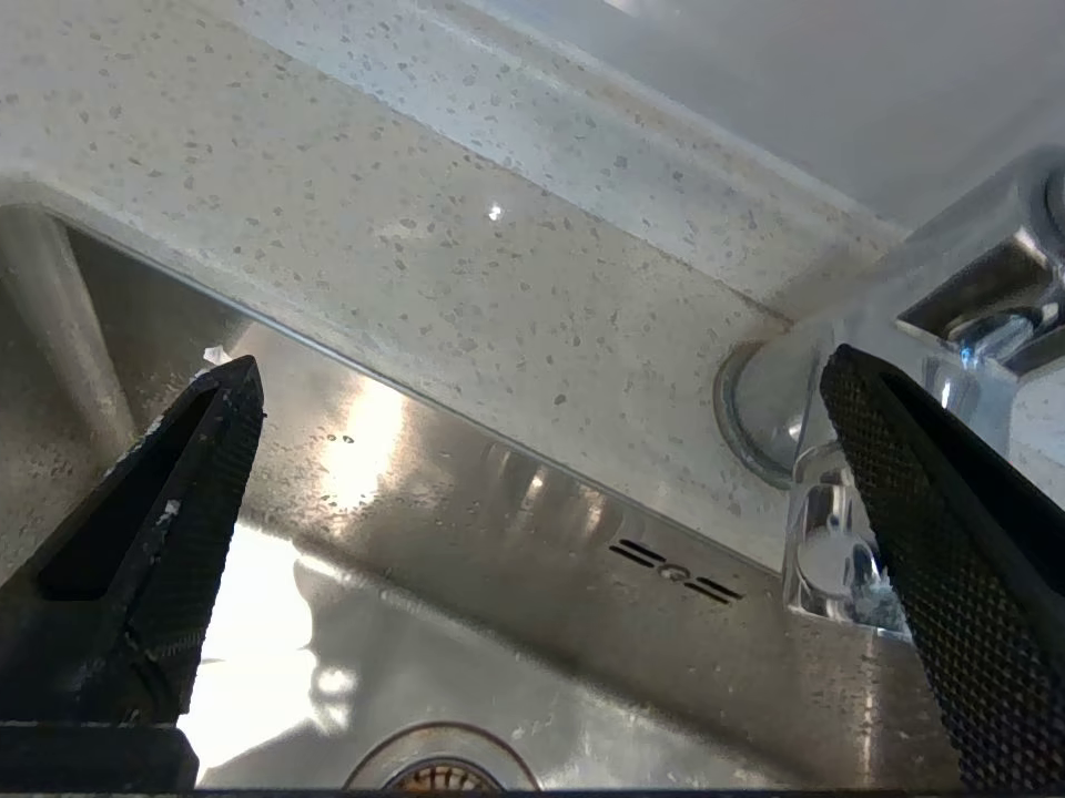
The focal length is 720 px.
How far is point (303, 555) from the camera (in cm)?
39.2
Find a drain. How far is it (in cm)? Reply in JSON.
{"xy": [443, 757], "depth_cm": 37.6}
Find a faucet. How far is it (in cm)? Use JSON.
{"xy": [1040, 273], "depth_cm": 12.8}
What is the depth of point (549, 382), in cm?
23.1
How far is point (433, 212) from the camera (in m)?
0.243
